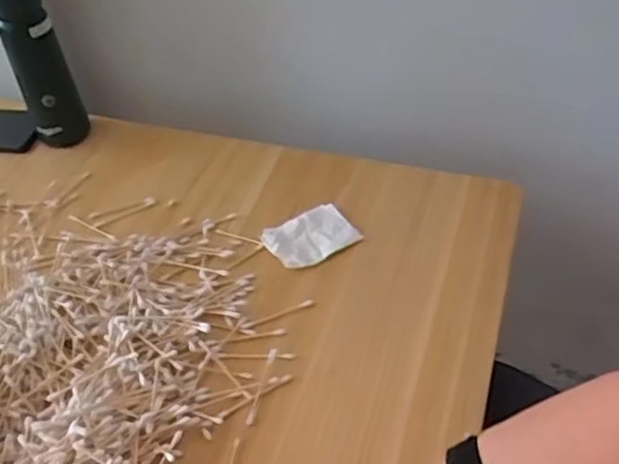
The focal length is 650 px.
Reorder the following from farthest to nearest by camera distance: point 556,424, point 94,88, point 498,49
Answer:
point 94,88, point 498,49, point 556,424

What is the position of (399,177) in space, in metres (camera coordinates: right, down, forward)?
(0.092, -0.055, 0.672)

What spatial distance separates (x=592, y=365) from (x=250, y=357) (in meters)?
0.61

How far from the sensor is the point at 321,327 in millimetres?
571

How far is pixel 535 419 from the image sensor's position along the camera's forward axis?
35.0cm

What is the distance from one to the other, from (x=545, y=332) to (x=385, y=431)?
51.8 centimetres

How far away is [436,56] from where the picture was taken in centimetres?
64.8

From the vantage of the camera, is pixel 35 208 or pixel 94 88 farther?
pixel 94 88

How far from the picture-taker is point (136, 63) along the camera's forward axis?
82.4 cm

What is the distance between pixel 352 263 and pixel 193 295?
0.498 ft

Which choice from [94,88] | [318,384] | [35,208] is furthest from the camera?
[94,88]

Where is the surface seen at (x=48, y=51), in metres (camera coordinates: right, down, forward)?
(-0.277, -0.191, 0.688)

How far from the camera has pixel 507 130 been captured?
70.6cm

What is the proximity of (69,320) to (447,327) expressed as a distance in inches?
13.29

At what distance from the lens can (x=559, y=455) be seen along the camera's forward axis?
1.095ft

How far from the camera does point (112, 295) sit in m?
0.59

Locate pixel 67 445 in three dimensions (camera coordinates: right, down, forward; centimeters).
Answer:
(-17.6, 15.6, 45.6)

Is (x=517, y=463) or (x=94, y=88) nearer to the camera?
(x=517, y=463)

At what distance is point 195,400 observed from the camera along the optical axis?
0.52 meters

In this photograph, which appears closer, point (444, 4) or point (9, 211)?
point (444, 4)

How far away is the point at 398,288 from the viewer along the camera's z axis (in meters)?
0.59

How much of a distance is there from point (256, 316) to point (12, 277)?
253 mm

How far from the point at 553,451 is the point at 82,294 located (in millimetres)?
429
